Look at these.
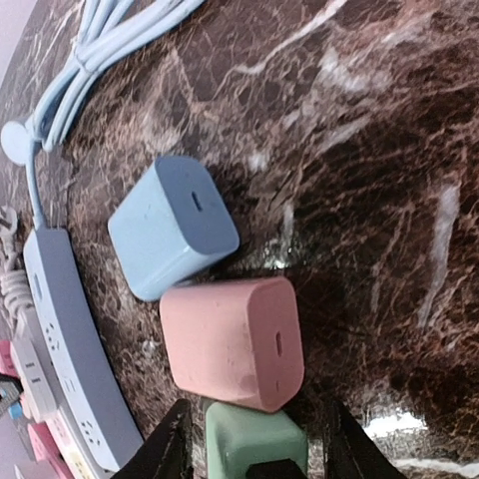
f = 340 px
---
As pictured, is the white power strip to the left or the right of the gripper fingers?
left
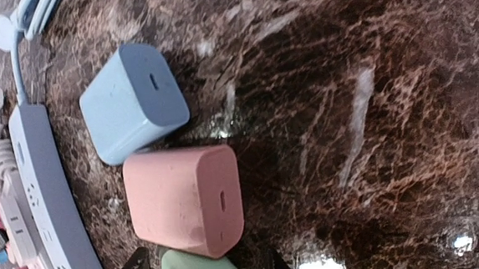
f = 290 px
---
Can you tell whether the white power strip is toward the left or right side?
left
